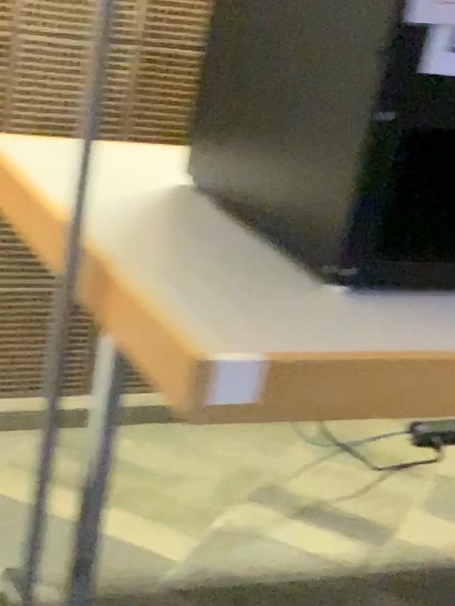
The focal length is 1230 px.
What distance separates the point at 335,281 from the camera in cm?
143

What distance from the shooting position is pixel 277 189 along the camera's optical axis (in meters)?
1.46

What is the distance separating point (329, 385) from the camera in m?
1.23

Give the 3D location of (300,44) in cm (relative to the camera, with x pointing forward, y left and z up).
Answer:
(139, -8, 28)

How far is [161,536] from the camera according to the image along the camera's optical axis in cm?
227

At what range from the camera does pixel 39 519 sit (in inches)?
65.9

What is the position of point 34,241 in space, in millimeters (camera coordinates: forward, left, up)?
(1465, 230, 73)

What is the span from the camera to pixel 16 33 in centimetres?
233

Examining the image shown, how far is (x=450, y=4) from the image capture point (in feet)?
4.36

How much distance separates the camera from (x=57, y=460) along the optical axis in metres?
2.36

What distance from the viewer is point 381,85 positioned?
1.34 m
